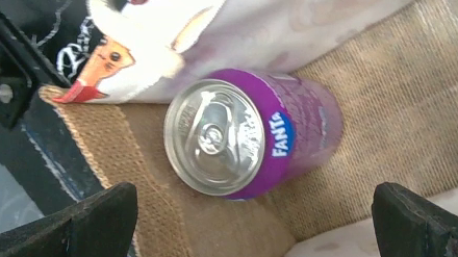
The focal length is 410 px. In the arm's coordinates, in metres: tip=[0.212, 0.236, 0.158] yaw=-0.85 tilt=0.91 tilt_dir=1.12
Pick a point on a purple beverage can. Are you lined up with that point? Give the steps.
Purple beverage can: pixel (247, 134)
Where the gripper would land if it went straight down: (353, 155)
Gap right in the image ≈ -0.019 m
Gap up in the image ≈ 0.018 m
Image right, in the arm's axes = (cos(yaw), sin(yaw)) = (cos(-0.85), sin(-0.85)) = (0.660, -0.751)
Image up, in the arm's axes = (-sin(yaw), cos(yaw)) = (0.751, 0.660)
Move = gap right × image right + gap up × image up = -0.019 × (0.660, -0.751) + 0.018 × (0.751, 0.660) = (0.001, 0.026) m
Target = tip + move = (0.212, 0.236) + (0.001, 0.026) = (0.213, 0.262) m
Length of the move = √(0.001² + 0.026²) = 0.026 m
Lined up (within 0.02 m)? 0.026 ≥ 0.02, so no
